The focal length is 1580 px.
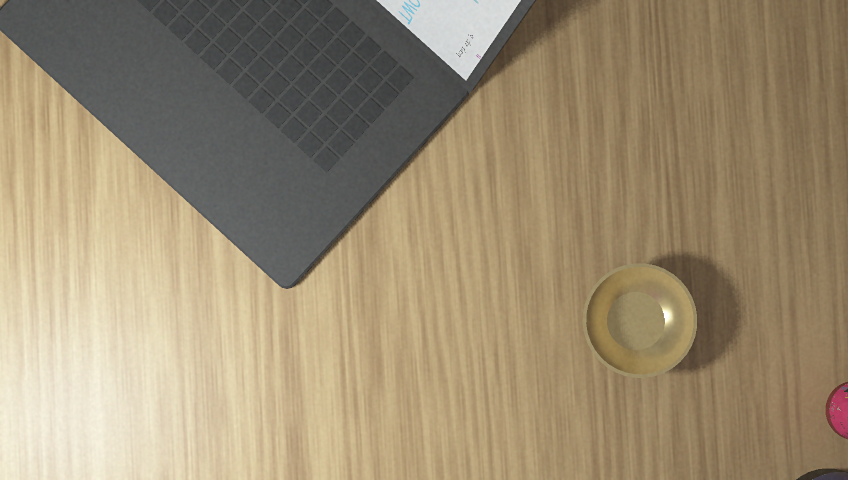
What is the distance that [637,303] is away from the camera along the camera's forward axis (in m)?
1.365

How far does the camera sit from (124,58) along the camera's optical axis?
137.4 centimetres

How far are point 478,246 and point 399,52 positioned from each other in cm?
18.2

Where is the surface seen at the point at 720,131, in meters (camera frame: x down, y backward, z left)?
(-0.094, -1.378, -0.258)

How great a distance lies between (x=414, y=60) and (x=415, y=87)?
0.077ft

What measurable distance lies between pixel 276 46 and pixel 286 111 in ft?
0.189

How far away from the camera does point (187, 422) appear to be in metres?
1.365

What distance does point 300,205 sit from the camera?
1.364m

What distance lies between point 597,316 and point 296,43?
0.351 metres

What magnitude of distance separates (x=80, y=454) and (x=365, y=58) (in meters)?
0.421

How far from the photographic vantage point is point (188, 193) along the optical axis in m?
1.366

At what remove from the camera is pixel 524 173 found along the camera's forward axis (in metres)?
1.377

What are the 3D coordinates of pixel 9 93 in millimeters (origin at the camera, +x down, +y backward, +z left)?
(-128, -1385, 362)

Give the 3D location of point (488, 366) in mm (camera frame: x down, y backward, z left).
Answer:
(109, -1366, -56)

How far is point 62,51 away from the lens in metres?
1.375

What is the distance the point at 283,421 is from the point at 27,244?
271 millimetres

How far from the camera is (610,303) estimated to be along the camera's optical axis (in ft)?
4.475

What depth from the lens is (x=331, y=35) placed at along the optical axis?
1.373 meters
